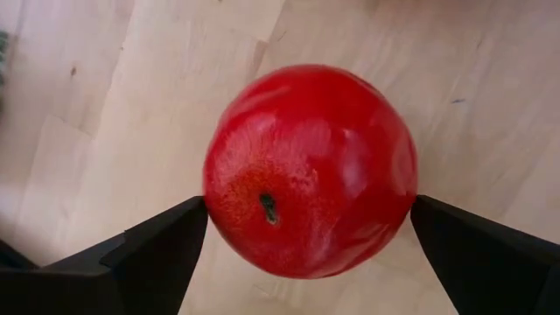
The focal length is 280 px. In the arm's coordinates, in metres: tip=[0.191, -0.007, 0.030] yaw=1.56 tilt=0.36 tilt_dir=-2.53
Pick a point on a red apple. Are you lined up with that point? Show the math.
Red apple: at (308, 171)
Where the gripper would land: (308, 209)
Gap right in the image: about 0.003 m
Gap up in the image: about 0.017 m
Image right, in the arm's axes = (cos(yaw), sin(yaw)) = (cos(1.56), sin(1.56)) = (0.011, 1.000)
Image up, in the arm's axes = (-sin(yaw), cos(yaw)) = (-1.000, 0.011)
Move = gap right * image right + gap up * image up = 0.003 * (0.011, 1.000) + 0.017 * (-1.000, 0.011) = (-0.017, 0.003) m
New position = tip + move = (0.191, -0.007) + (-0.017, 0.003) = (0.174, -0.004) m
Distance to move = sqrt((-0.017)^2 + 0.003^2) = 0.017 m
Lined up (within 0.02 m)? 0.017 < 0.02, so yes
